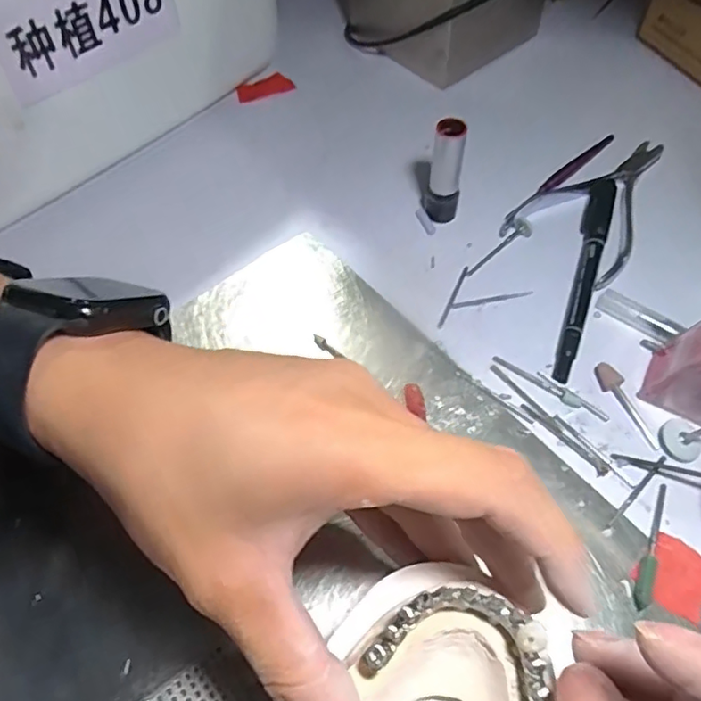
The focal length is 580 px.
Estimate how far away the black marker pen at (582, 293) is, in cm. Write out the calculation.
Edge pixels: (591, 180), (567, 381)
Actual size across the line of sight ≈ 10.8 cm
Apparent size = √((591 − 567)² + (381 − 180)²) = 202 px
Distance = focal length × actual size ÷ apparent size = 580 × 10.8 ÷ 202 = 31.0 cm
